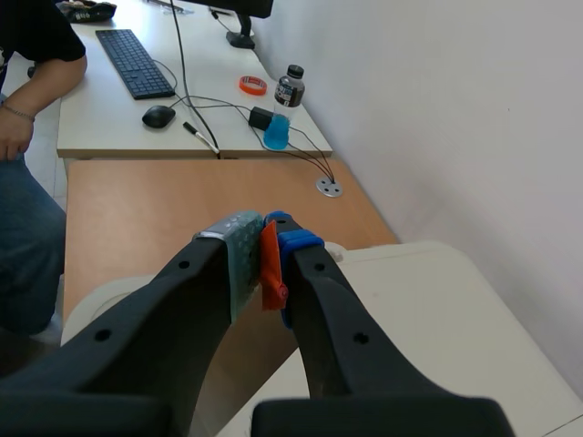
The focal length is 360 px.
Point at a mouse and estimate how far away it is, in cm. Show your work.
Pixel: (158, 116)
Edge pixels: (143, 116), (174, 116)
Apparent size = 174 - 143 = 31 px
Physical size ≈ 7.4 cm
Distance from the camera = focal length · physical size / apparent size = 360 · 7.4 / 31 = 85.9 cm
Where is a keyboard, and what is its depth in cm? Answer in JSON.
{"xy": [142, 77], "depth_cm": 99.6}
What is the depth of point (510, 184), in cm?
61.3
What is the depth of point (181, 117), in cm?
94.2
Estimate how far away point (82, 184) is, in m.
0.716
